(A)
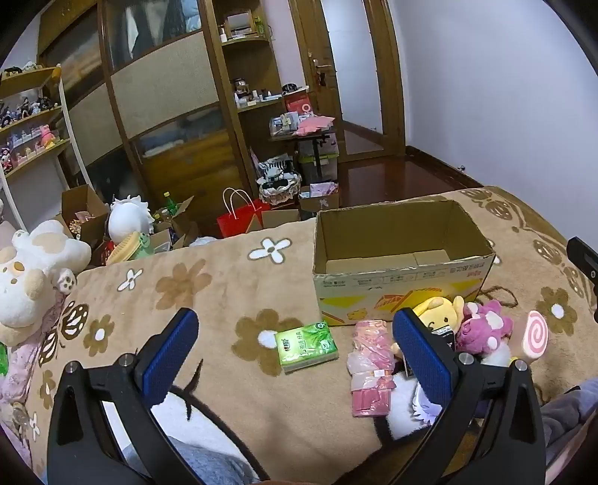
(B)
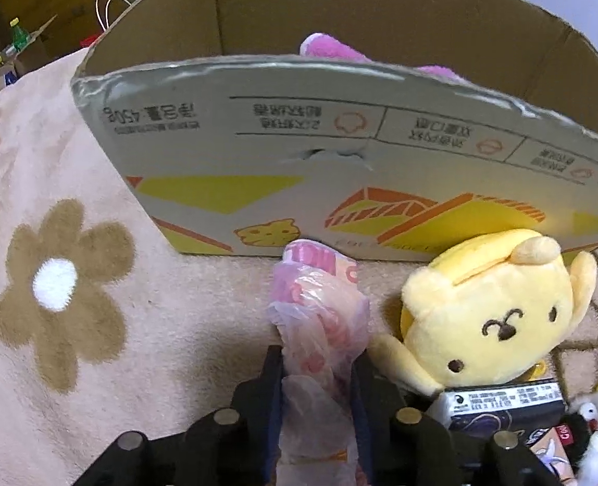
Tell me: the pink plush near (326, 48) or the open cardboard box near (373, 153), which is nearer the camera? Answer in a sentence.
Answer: Of the pink plush near (326, 48) and the open cardboard box near (373, 153), the shallower in depth is the open cardboard box.
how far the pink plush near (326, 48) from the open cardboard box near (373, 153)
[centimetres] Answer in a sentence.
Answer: A string stretched from the pink plush near (326, 48) to the open cardboard box near (373, 153) would measure 9.7 cm.
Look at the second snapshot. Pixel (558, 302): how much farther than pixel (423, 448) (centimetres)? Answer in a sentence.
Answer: Subtracting the depth of pixel (423, 448) from that of pixel (558, 302) gives 4.0 cm.
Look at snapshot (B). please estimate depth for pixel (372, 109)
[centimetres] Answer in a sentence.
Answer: From the look of it, pixel (372, 109) is 6.9 cm from the camera.
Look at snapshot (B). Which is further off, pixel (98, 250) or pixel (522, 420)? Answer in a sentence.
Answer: Between pixel (522, 420) and pixel (98, 250), the one that lies farther from the camera is pixel (98, 250).
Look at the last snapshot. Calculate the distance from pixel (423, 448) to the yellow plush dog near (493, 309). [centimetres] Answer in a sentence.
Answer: distance from pixel (423, 448) to the yellow plush dog near (493, 309) is roughly 6.6 cm
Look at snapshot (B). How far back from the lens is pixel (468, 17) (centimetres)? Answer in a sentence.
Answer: Pixel (468, 17) lies at roughly 14.7 cm from the camera.
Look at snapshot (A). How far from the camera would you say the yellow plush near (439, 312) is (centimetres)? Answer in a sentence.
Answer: The yellow plush near (439, 312) appears at a camera distance of 23.8 cm.
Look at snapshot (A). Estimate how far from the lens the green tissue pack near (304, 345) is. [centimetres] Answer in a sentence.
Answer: Along the camera's viewing axis, the green tissue pack near (304, 345) is 27.3 cm out.
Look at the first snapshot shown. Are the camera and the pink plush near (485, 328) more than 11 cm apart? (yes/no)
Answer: yes
